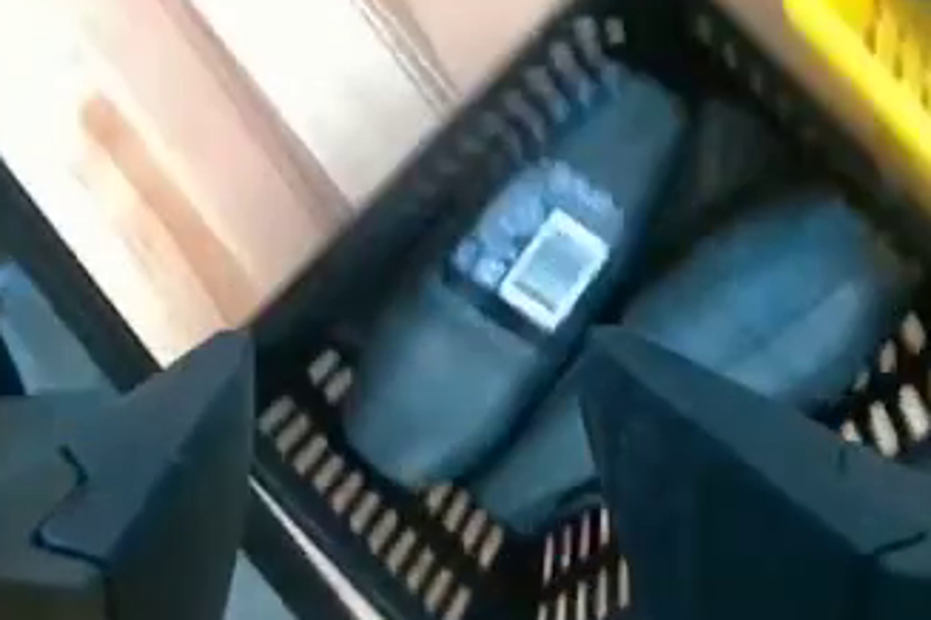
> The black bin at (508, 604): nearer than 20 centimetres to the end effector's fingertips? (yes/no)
Yes
